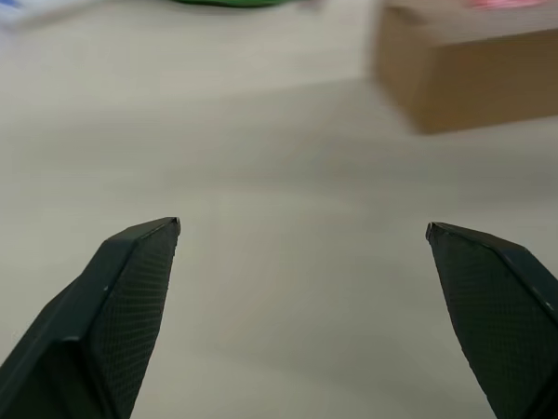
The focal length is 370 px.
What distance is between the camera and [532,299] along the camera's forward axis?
2.45 inches

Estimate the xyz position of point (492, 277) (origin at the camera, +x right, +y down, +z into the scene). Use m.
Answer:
(0.043, 0.014, 0.074)

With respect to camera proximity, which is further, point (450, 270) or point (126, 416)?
point (450, 270)

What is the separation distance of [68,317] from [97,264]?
1.1 cm

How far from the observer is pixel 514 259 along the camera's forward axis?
70 mm

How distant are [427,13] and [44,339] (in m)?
0.258

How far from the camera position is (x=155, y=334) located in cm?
8.5

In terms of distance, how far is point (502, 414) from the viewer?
7.1 centimetres

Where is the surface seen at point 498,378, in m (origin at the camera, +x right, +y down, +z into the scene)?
(0.044, 0.034, 0.073)

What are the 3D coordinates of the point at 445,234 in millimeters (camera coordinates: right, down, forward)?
(43, 6, 95)

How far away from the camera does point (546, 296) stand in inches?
2.42

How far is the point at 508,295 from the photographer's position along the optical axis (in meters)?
0.069

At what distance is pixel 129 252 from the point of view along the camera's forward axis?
7.0 cm

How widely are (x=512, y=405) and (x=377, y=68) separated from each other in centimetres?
25.5

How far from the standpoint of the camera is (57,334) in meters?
0.057

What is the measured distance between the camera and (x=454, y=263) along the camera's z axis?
0.297 ft

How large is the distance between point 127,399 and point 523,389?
0.072 metres

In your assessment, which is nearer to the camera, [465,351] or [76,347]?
[76,347]

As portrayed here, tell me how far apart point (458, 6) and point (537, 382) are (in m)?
0.243
